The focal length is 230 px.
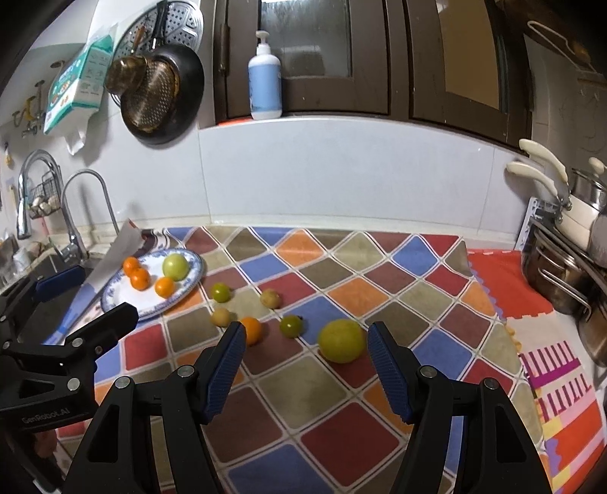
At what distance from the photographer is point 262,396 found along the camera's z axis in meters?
0.206

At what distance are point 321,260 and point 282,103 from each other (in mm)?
321

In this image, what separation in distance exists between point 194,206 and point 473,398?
1.740 ft

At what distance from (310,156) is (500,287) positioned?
431 millimetres

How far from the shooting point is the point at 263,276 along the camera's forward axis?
0.379 metres

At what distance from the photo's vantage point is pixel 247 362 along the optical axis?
9.47 inches

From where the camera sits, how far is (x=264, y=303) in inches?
12.09

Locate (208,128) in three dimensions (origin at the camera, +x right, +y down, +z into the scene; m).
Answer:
(-0.188, -0.253, 0.365)

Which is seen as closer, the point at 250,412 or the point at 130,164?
the point at 250,412

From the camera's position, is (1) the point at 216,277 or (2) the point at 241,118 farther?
(2) the point at 241,118

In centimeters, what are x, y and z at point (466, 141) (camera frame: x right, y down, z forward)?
(29.6, -22.3, 31.7)

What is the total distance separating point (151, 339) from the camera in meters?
0.256

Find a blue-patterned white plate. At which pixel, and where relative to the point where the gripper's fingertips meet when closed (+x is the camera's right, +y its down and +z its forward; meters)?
[192,279], offset (-0.191, -0.006, 0.224)

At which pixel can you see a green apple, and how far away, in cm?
(176, 267), 35.1 cm

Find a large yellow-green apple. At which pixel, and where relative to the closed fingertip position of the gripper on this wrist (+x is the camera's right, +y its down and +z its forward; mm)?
(342, 341), offset (33, 43, 91)

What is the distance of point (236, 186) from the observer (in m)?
0.425

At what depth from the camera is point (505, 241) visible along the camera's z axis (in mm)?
398

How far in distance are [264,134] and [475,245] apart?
478 millimetres

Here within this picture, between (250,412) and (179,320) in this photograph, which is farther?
(179,320)

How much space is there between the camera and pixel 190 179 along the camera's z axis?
423 mm
